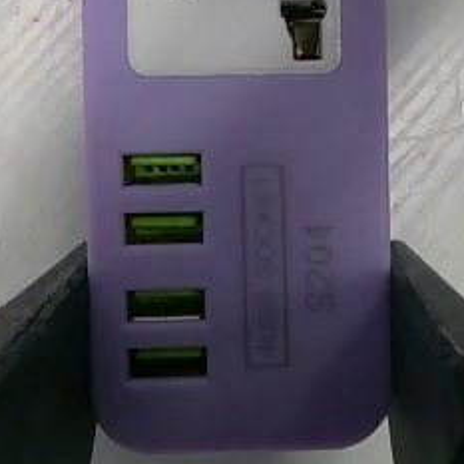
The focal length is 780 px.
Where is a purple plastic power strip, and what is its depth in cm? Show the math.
Location: (289, 261)
Endpoints: (87, 46), (385, 41)
Apparent size = sqrt((385 - 87)^2 + (46 - 41)^2) = 298 px
Actual size ≈ 4.6 cm
Depth = focal length * actual size / apparent size = 780 * 4.6 / 298 = 12.0 cm
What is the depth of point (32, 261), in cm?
14.8
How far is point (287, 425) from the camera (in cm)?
12.2
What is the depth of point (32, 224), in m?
0.148
